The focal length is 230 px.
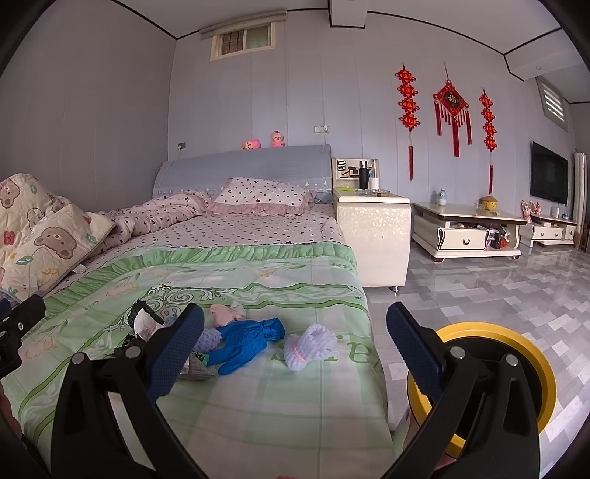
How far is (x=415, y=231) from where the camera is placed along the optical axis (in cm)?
225.4

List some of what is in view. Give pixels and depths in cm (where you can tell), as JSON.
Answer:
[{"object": "white nightstand", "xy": [372, 235], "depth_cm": 127.3}, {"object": "grey tiled floor", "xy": [498, 287]}, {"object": "yellow-rimmed bin", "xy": [530, 357]}, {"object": "blue glove", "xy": [247, 341], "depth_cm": 32.1}]

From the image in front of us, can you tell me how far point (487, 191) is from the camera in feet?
6.811

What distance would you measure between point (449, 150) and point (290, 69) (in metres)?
2.053

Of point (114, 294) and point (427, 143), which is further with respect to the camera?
point (427, 143)

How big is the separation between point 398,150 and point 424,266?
1283 mm

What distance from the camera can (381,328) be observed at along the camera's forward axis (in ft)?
3.391

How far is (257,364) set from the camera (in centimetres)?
30.0

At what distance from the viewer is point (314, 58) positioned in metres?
1.972

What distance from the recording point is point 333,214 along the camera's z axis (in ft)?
4.851

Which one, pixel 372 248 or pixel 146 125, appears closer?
pixel 372 248

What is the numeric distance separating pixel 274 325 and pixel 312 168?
73.24 inches

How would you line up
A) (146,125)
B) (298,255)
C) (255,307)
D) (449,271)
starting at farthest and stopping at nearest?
(146,125), (449,271), (298,255), (255,307)

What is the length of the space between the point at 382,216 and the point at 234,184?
1256 millimetres

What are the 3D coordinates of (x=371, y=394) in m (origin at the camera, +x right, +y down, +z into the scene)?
(0.100, 0.205, 0.236)

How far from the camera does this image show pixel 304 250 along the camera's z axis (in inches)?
31.39

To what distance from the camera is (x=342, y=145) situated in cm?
223.0

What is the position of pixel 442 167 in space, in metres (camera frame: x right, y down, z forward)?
(1.686, -0.824, 2.120)
